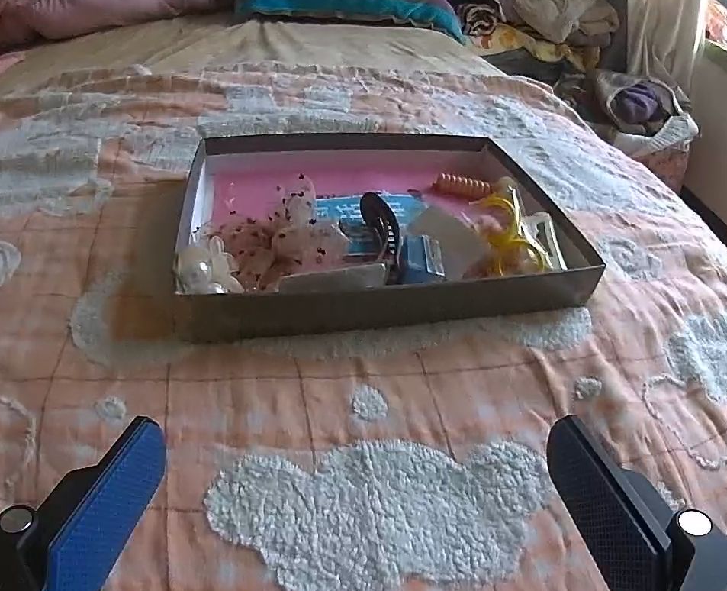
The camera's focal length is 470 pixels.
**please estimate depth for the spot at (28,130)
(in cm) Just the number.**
48.8

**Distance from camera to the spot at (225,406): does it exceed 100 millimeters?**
Yes

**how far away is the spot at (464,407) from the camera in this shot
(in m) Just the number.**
0.269

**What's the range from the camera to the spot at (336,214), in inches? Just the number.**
15.5

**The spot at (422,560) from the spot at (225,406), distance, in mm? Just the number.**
132

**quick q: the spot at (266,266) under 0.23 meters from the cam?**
No

